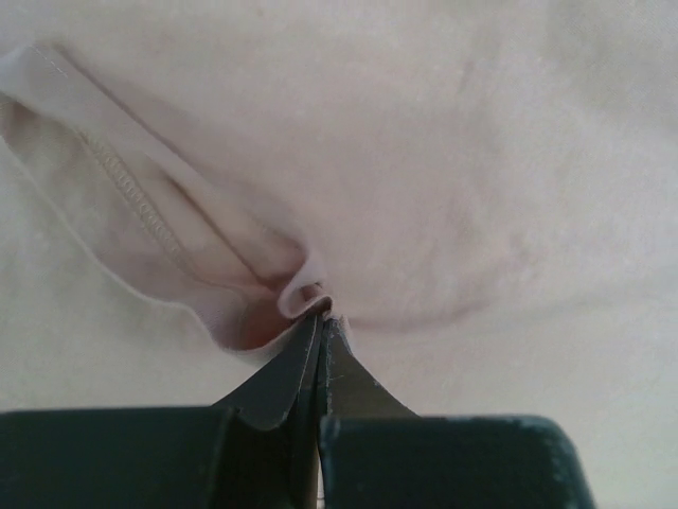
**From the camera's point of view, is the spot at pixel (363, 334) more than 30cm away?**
No

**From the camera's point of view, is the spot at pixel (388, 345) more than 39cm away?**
No

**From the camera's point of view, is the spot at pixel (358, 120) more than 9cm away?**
Yes

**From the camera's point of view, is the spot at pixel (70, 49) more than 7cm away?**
Yes

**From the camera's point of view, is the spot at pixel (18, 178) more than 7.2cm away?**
Yes

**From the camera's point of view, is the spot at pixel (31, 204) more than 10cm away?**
Yes

